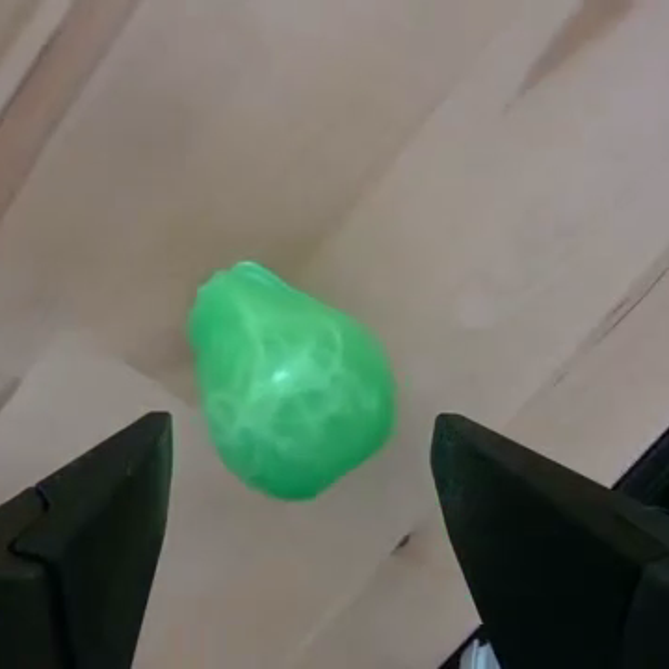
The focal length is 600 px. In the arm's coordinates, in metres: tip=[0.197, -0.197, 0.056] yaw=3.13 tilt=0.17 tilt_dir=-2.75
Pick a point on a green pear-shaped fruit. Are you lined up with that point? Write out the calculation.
Green pear-shaped fruit: at (287, 380)
Where the gripper would land: (297, 409)
Offset right in the picture ~ -0.001 m
Offset up in the picture ~ 0.006 m
Picture right, in the arm's axes = (cos(yaw), sin(yaw)) = (cos(3.13), sin(3.13)) = (-1.000, 0.012)
Picture up, in the arm's axes = (-sin(yaw), cos(yaw)) = (-0.012, -1.000)
Move = offset right * picture right + offset up * picture up = -0.001 * (-1.000, 0.012) + 0.006 * (-0.012, -1.000) = (0.001, -0.006) m
Target = tip + move = (0.197, -0.197) + (0.001, -0.006) = (0.198, -0.203) m
Length of the move = sqrt(0.001**2 + (-0.006)**2) = 0.006 m
Lined up (within 0.02 m)? 0.006 < 0.02, so yes
